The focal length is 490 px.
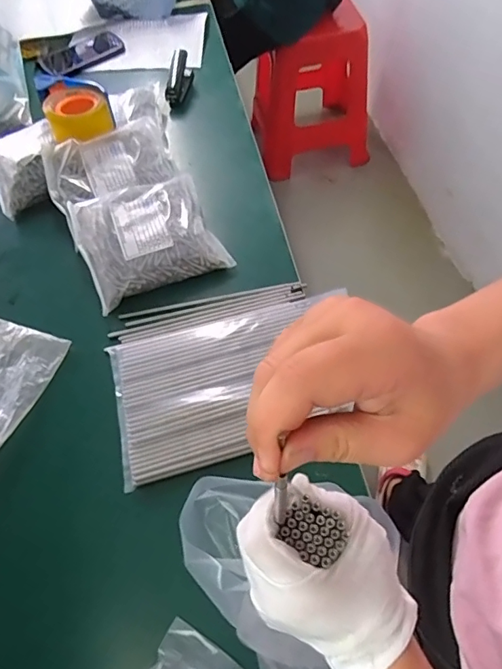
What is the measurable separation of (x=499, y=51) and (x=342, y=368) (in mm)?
1434

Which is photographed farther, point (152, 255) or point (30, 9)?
point (30, 9)

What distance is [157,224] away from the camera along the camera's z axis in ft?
2.238

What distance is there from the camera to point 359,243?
1.823 m

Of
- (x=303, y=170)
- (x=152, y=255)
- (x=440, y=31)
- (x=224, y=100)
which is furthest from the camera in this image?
(x=303, y=170)

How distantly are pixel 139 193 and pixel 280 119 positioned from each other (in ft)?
3.491

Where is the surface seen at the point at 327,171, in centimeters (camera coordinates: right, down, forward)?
(27.3, -58.3, 175.8)

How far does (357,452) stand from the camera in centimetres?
19.8

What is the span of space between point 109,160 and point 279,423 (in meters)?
0.675

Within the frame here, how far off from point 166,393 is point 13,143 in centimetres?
54.0

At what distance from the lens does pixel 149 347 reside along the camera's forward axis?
24.78 inches

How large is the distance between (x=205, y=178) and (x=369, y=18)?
1000 mm

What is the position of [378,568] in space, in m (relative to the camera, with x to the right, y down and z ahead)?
(0.073, 0.135, 0.283)

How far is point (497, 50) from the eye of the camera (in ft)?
4.112

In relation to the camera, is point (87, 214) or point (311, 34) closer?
point (87, 214)

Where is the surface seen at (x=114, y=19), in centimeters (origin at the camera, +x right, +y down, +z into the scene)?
(-28.6, -66.0, 103.0)

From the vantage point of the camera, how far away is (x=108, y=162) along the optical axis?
0.744m

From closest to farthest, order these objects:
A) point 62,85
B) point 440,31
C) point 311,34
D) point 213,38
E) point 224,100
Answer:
point 62,85 → point 224,100 → point 213,38 → point 440,31 → point 311,34

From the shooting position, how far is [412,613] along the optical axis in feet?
0.952

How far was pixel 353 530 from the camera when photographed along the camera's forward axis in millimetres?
282

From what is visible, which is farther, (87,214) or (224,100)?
(224,100)

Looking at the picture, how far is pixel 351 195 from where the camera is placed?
179.5cm

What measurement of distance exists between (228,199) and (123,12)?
56.0cm
